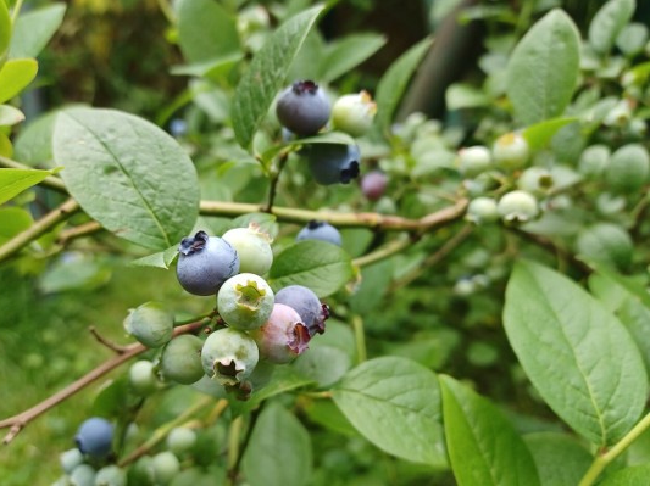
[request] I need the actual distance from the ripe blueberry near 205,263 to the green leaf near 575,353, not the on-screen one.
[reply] It comes to 105 mm.
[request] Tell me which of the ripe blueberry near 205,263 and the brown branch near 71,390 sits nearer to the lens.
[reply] The ripe blueberry, by the look of it.
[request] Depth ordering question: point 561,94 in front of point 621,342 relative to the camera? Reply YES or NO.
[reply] NO
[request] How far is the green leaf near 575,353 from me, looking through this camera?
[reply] About 246 mm.
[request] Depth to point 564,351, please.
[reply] Its depth is about 246 mm.
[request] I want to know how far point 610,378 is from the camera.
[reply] Around 242 mm.
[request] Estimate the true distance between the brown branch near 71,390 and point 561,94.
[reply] Somewhere around 176 mm.
